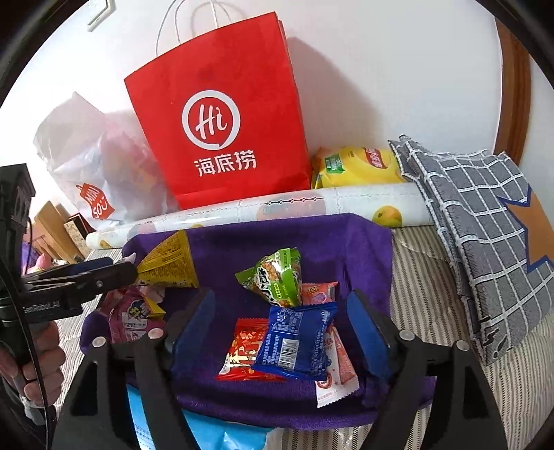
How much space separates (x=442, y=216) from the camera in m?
0.184

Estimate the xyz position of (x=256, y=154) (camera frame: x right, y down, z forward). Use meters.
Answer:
(-0.033, -0.104, 0.259)

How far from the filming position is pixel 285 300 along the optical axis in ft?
0.560

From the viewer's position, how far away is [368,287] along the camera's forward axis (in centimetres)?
16.7

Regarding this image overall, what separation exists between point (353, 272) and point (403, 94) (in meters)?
0.313

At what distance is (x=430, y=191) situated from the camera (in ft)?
0.641

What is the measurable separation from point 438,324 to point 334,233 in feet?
0.500

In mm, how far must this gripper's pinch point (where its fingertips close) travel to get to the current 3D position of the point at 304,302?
61

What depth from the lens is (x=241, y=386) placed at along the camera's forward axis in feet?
0.475

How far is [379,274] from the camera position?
0.179 metres

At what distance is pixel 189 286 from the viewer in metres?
0.231

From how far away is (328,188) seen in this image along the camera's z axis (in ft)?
0.861

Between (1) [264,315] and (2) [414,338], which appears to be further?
(1) [264,315]

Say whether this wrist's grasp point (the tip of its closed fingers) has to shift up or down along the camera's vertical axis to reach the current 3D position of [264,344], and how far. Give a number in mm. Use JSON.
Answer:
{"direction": "down", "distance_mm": 42}

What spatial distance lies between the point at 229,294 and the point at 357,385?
0.159m

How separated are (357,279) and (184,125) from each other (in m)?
0.279

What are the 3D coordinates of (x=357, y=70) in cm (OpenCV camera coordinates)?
(11.9, -26.0, 24.5)

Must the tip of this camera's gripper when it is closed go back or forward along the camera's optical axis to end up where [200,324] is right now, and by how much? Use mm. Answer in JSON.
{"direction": "back", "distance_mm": 43}

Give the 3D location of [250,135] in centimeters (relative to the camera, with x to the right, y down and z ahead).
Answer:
(-3.8, -12.4, 24.1)

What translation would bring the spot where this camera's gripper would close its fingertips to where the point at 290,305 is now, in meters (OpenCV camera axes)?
(0.006, 0.020, 0.038)

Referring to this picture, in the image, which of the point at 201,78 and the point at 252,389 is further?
the point at 201,78

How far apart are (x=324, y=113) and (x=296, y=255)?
0.263 meters

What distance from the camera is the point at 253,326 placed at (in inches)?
7.02

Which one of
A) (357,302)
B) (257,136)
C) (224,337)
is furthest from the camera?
(257,136)

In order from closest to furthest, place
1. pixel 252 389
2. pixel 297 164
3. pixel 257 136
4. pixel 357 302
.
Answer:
pixel 357 302, pixel 252 389, pixel 257 136, pixel 297 164

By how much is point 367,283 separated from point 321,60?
0.318 m

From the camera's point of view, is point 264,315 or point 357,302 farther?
point 264,315
